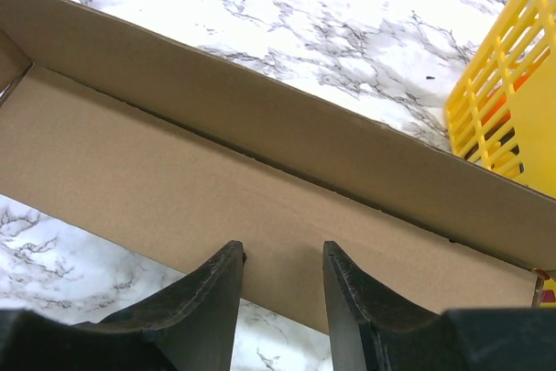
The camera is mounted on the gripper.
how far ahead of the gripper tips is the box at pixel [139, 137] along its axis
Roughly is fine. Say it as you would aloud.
Four centimetres.
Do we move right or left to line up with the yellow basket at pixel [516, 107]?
Right.
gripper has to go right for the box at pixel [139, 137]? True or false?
False.
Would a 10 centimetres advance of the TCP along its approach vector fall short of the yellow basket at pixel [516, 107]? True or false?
True.
